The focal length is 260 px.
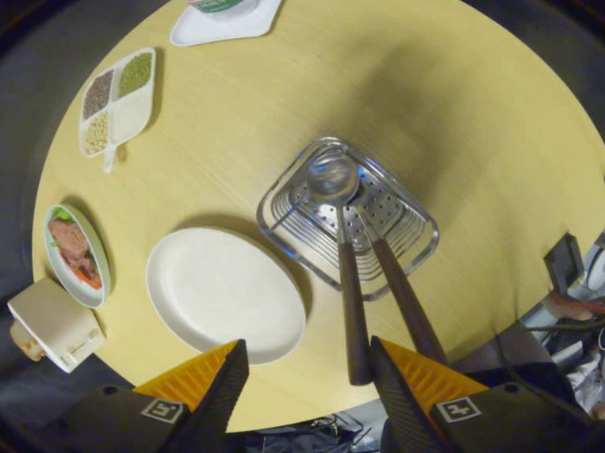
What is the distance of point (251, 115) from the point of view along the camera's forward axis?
229mm

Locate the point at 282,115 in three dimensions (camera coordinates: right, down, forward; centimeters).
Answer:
(-2.0, -12.0, 22.3)

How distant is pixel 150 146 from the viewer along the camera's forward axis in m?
0.26

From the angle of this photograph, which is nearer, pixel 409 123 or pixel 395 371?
pixel 395 371

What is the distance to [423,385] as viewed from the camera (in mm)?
77

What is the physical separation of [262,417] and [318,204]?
505 mm

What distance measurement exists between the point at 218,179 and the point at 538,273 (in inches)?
15.39

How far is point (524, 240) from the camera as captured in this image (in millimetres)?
208

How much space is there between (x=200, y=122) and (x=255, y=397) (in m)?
0.48

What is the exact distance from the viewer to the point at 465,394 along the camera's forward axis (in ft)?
0.21

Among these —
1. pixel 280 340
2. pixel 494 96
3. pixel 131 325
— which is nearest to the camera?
pixel 494 96

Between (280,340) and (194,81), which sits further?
(280,340)

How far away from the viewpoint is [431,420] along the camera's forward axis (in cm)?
5.3

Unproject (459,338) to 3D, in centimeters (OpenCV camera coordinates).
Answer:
(19.7, 15.7, 25.3)

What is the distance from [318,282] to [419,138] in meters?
0.19

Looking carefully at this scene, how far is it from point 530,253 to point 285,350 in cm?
31.6

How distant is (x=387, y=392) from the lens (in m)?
0.09

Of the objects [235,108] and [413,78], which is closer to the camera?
[413,78]

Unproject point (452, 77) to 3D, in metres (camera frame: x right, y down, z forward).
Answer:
(0.141, -0.174, 0.181)

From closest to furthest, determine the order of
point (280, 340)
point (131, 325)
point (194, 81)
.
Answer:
point (194, 81)
point (280, 340)
point (131, 325)

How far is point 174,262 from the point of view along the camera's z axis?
275 millimetres

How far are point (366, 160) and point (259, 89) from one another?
13.2 cm

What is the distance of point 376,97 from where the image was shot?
0.20m
